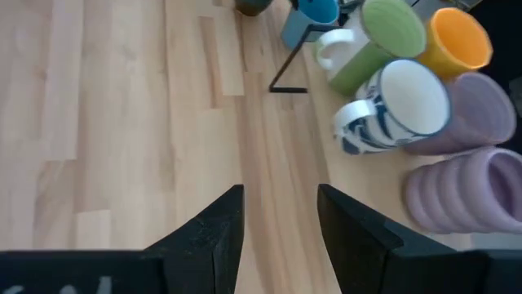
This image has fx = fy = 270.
Along the camera's viewing axis, the handle located at (x=357, y=109) is 25.3 centimetres out.
The left-right offset of the patterned white-blue mug located at (x=397, y=113) with respect to the end effector is 11.9 centimetres right.
To reach the handle located at (x=357, y=109), the hand has to go right.
The estimated depth of the patterned white-blue mug located at (x=397, y=113) from the camera is 24.8 centimetres.
